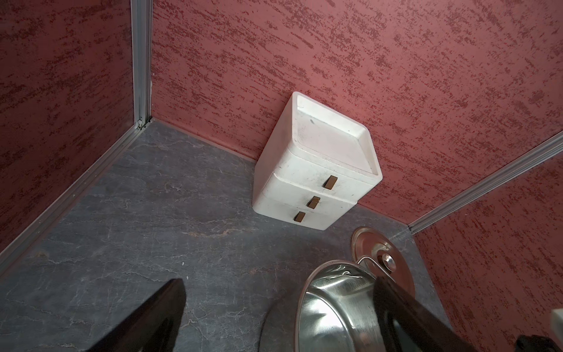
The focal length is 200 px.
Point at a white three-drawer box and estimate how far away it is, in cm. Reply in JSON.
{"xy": [317, 170], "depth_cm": 46.8}
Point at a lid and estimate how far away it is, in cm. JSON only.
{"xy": [370, 243], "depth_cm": 71.0}
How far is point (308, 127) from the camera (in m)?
0.52
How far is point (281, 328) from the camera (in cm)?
33.2
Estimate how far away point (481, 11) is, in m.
0.43
